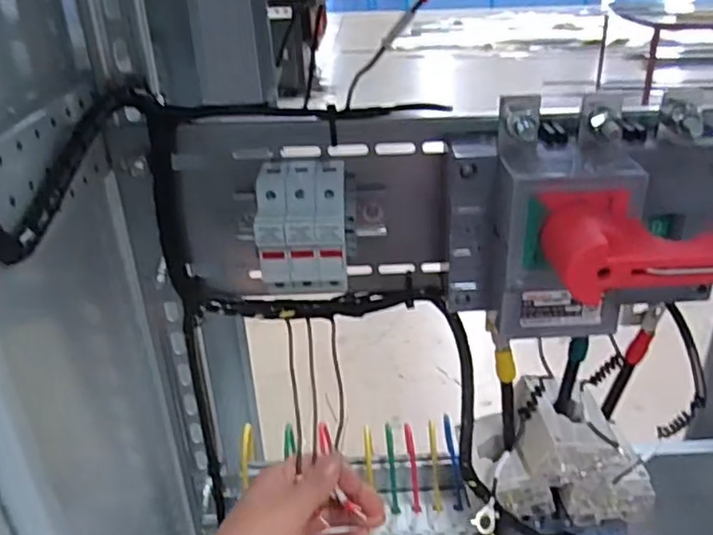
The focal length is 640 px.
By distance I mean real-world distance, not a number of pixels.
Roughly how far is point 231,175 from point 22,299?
6.57 inches

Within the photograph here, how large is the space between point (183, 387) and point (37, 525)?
0.752 feet

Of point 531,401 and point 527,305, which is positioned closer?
point 527,305

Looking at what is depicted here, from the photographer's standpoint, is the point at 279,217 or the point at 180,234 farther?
the point at 180,234

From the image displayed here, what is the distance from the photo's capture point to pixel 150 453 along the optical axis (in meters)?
0.55

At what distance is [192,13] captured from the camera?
525mm

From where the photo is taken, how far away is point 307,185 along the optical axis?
394mm

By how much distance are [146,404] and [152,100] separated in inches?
9.95

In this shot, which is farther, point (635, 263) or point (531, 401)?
point (531, 401)

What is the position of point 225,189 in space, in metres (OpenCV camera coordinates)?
(-0.089, -0.053, 0.438)

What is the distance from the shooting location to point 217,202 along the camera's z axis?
0.44m

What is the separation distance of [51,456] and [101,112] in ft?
0.95

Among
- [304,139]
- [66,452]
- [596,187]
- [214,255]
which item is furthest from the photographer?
[66,452]

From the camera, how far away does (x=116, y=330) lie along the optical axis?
1.641ft

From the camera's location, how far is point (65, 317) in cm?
47.3

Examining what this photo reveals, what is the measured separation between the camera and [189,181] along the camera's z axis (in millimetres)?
441

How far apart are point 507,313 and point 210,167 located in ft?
0.71

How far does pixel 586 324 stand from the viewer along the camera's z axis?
1.286 feet

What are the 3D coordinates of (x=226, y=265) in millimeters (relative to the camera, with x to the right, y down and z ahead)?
(-92, -1, 462)

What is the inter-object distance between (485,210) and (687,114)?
0.432 feet

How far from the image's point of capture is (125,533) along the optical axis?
57.3cm

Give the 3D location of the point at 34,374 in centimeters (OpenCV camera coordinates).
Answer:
(-23.2, 7.7, 47.5)

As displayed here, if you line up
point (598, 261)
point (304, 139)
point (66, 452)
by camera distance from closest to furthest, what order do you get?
1. point (598, 261)
2. point (304, 139)
3. point (66, 452)
